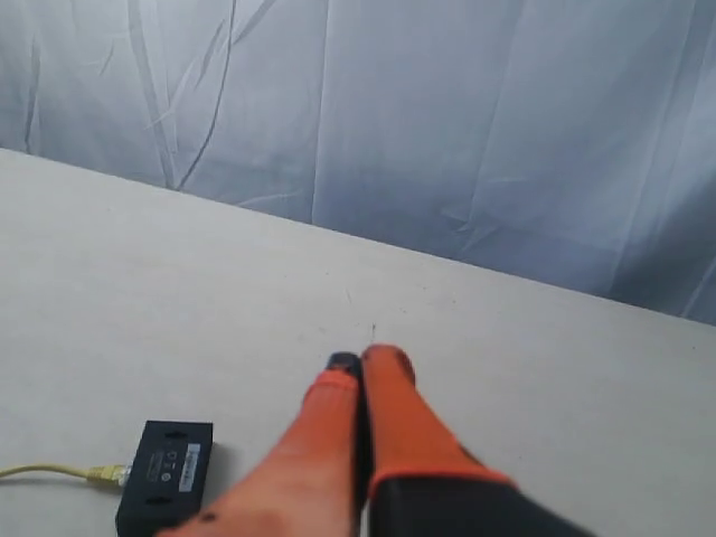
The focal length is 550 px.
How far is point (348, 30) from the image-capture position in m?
0.74

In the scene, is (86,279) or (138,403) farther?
(86,279)

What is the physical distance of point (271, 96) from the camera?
829 mm

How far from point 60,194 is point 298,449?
2.623 feet

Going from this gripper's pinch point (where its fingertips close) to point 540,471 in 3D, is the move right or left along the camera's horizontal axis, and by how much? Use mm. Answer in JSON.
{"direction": "right", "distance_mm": 160}

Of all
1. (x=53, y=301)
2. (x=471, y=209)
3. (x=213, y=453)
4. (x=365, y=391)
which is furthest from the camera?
(x=471, y=209)

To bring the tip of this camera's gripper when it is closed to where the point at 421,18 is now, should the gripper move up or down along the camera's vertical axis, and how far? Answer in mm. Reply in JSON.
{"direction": "up", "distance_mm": 320}

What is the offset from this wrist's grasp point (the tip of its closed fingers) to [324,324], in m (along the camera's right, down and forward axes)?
(-0.037, 0.055, 0.490)

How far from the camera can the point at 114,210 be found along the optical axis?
748 mm

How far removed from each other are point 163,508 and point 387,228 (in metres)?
0.57

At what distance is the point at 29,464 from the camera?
16.74 inches

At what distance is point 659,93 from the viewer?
2.183ft

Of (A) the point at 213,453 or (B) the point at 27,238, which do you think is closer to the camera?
(A) the point at 213,453

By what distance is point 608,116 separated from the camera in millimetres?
698

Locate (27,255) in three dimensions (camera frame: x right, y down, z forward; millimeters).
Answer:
(-380, 12, 642)

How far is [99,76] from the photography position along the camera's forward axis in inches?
35.62

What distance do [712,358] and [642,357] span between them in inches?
3.56

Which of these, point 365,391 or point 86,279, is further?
point 86,279

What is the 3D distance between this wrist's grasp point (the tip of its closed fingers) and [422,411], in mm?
31

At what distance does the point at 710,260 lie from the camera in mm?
758

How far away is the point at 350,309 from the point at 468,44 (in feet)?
1.20

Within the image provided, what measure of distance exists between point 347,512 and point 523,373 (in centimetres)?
56.6

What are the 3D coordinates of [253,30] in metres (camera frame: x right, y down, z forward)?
(-0.146, -0.302, 0.781)

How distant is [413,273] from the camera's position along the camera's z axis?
0.72 m

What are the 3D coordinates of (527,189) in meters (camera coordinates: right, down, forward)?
(0.242, -0.079, 0.785)

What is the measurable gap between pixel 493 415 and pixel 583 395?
0.360 ft

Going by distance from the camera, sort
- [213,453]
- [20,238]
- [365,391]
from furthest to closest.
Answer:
[20,238]
[213,453]
[365,391]
